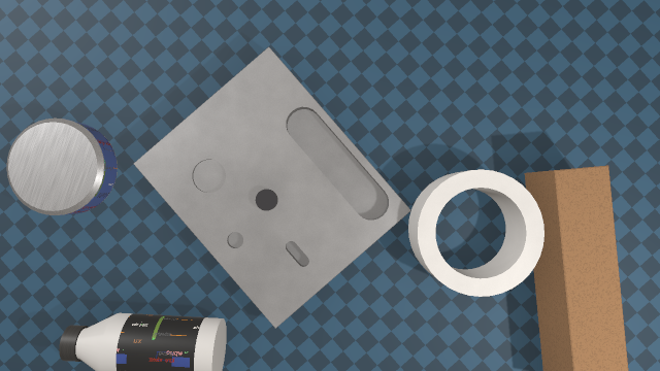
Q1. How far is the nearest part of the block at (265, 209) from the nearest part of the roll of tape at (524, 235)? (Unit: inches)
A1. 0.2

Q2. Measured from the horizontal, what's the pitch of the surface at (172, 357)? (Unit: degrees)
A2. 4

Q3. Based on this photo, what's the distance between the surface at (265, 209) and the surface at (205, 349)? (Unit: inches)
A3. 4.9

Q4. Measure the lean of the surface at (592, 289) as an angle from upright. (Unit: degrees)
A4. 90

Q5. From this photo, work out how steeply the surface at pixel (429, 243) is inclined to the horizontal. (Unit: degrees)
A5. 0

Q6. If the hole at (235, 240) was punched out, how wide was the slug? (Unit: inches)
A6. 0.6

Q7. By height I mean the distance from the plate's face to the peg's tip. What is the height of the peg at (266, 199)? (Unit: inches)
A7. 0.3

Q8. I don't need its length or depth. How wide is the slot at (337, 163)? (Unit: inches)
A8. 1.2

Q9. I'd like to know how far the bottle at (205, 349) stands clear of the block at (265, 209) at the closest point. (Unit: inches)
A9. 1.2

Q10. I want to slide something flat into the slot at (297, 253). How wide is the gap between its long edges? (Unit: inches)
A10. 0.4

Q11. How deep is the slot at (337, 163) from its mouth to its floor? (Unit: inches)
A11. 0.5

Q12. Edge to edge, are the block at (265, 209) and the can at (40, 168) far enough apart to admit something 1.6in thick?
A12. Nope

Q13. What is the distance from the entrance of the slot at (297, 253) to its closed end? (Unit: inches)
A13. 0.4

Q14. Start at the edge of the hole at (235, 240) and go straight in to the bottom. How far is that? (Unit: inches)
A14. 0.2

